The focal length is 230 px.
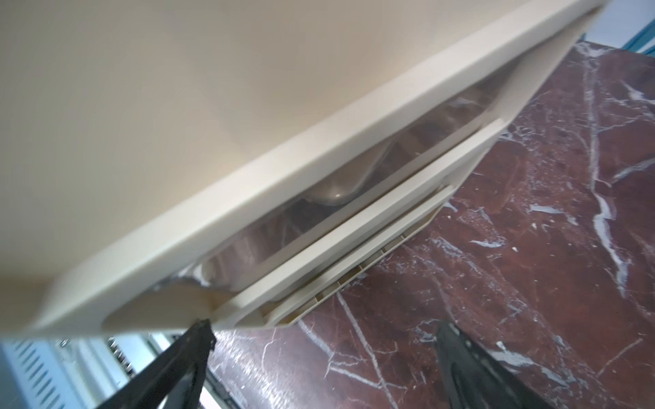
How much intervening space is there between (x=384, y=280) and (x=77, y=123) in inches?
10.84

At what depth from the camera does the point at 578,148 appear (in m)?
0.31

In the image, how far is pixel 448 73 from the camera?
0.06 metres

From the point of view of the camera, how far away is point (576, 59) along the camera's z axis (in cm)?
38.2

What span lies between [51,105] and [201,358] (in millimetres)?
88

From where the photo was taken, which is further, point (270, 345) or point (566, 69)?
point (566, 69)

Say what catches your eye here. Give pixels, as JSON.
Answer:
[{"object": "drawer fronts", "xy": [353, 218]}]

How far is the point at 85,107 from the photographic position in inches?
1.52

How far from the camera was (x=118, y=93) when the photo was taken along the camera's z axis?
0.129ft

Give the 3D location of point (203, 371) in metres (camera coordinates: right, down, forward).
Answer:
(-0.047, 0.063, 0.091)

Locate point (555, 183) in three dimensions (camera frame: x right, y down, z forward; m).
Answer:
(0.303, -0.021, 0.296)

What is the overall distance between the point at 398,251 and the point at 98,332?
26.8 centimetres

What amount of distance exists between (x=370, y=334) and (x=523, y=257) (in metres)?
0.19

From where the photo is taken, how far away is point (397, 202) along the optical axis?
0.12 meters

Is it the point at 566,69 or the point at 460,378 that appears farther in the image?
the point at 566,69

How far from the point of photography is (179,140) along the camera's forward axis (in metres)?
0.05

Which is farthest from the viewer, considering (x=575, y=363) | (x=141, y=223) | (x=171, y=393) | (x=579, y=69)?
(x=579, y=69)

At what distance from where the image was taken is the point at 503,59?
0.07 meters
